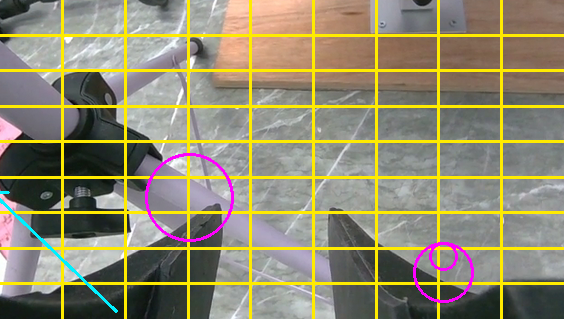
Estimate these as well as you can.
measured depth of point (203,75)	0.454 metres
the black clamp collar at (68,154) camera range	0.152 metres
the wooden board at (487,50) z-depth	0.404 metres
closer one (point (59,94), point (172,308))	point (172,308)
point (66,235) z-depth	0.156 metres
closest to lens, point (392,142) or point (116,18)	point (392,142)
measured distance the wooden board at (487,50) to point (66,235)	0.413 metres
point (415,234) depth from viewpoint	0.348 metres
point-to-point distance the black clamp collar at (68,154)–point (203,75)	0.316 metres
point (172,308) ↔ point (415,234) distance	0.300 metres
